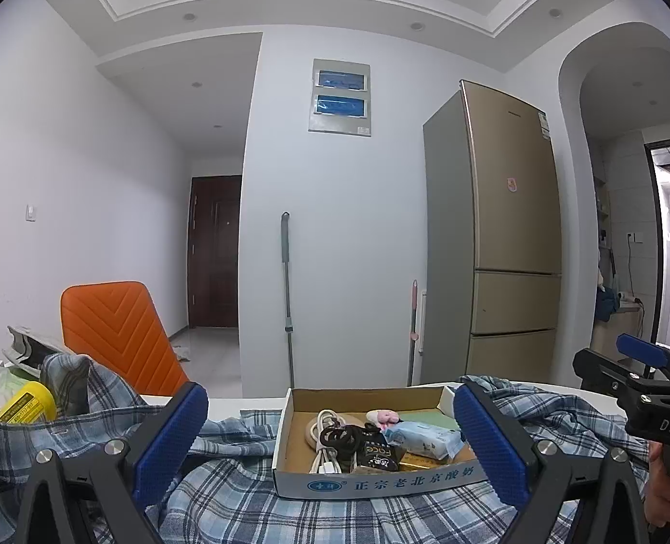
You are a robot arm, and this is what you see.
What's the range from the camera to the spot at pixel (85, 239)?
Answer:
1.54 meters.
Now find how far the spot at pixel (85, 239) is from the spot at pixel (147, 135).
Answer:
1.38 meters.
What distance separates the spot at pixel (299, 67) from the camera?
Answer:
1.39 meters.
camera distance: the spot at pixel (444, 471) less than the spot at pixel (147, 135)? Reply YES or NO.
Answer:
YES.
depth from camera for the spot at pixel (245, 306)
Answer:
1.39 meters.
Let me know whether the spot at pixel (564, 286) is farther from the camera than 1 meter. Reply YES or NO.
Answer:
YES.
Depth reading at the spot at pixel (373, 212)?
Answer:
1.47 meters.
